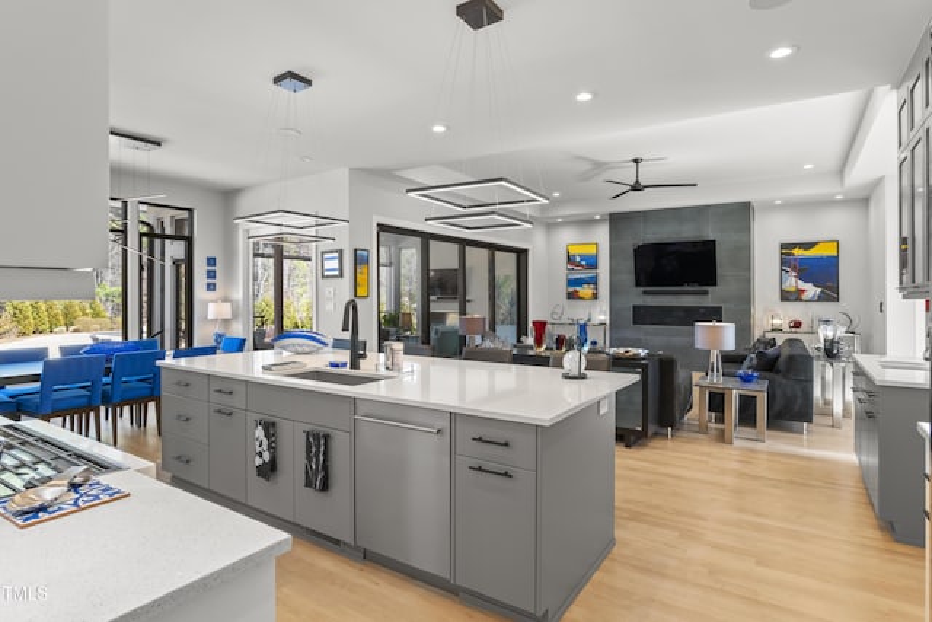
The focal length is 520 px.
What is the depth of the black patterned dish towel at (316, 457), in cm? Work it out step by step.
Edge pixels: (317, 429), (317, 492)
Real size ≈ 32.3 cm
Apparent size = 492 − 429 = 63 px
Distance from the camera = focal length × real size / apparent size = 520 × 32.3 / 63 = 266.6 cm
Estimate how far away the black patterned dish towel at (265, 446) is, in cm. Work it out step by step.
Edge pixels: (265, 419), (265, 480)
Real size ≈ 34.0 cm
Apparent size = 480 − 419 = 61 px
Distance from the camera = focal length × real size / apparent size = 520 × 34.0 / 61 = 289.8 cm
